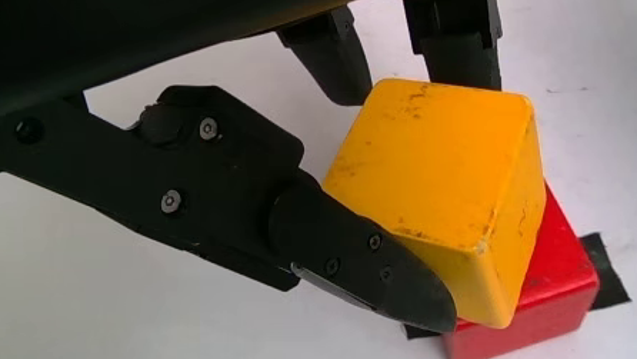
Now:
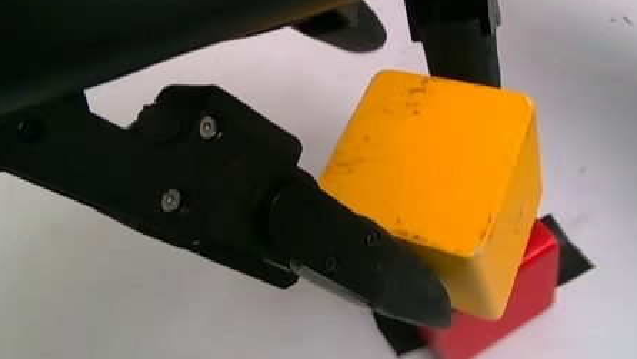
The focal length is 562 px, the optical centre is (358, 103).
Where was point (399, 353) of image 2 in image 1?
[409, 334]
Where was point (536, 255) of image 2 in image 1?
[570, 289]
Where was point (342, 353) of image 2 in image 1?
[354, 319]
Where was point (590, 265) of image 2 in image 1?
[627, 298]
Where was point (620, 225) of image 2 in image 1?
out of view
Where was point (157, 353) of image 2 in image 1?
[182, 273]
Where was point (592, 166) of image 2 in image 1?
out of view
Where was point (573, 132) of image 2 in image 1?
out of view
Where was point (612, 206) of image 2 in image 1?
out of view
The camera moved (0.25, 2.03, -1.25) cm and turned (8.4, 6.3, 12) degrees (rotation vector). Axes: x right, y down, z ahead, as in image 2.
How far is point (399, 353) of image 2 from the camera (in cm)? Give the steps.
Same point in image 1: (409, 334)
Lens distortion: small
With the camera's turn undone = (409, 334) rotated by (-8.4, -6.3, -12) degrees = (408, 423)
Disparity in y = 423 - 353 = 70 px
Pixels from centre = 423 - 103 = 320 px
Depth = (focal length · move down - pixels from centre · move ahead) / disparity = (562 · 2.03 - 320 · (-1.25)) / 70 = (1140.86 - (-400)) / 70 = 1540.86 / 70 = 22.0 cm
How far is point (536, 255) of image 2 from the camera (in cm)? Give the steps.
Same point in image 1: (570, 289)
Lens distortion: small
With the camera's turn undone = (570, 289) rotated by (-8.4, -6.3, -12) degrees = (554, 332)
Disparity in y = 332 - 255 = 77 px
Pixels from centre = 332 - 103 = 229 px
Depth = (focal length · move down - pixels from centre · move ahead) / disparity = (562 · 2.03 - 229 · (-1.25)) / 77 = (1140.86 - (-286.25)) / 77 = 1427.11 / 77 = 18.5 cm
